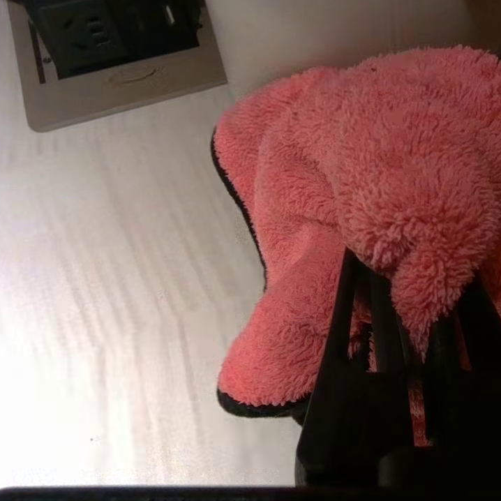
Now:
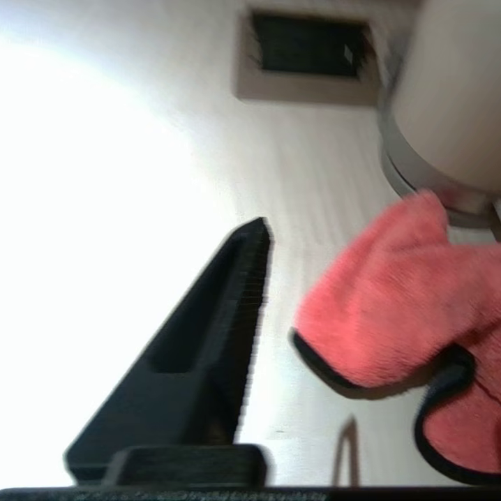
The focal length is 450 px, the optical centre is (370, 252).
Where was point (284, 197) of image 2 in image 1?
[133, 256]
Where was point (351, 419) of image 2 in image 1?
out of view
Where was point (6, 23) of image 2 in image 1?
out of view
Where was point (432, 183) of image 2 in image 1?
hidden
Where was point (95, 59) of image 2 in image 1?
out of view
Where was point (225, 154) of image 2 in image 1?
[39, 221]
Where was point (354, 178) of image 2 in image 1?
[220, 196]
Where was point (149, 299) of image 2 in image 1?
out of view
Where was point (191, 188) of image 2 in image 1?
[4, 289]
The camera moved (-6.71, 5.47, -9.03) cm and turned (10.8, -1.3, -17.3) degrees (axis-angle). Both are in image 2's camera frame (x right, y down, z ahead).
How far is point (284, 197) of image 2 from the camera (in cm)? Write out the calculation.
In image 1: (133, 256)
Lens distortion: small
Corrected for the turn = (133, 256) rotated by (-10.8, 1.3, 17.3) degrees = (142, 271)
Parallax in x = 142 - 284 = -142 px
Pixels from centre = 142 - 370 = -228 px
Depth = (focal length · move right - pixels from centre · move ahead) / parallax = (450 · (-6.71) - (-228) · (-9.03)) / (-142) = (-3019.5 - 2058.84) / (-142) = -5078.34 / (-142) = 35.8 cm
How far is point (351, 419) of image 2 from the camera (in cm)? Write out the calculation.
In image 1: out of view, so can't triangulate
Estimated depth ≈ 27.3 cm
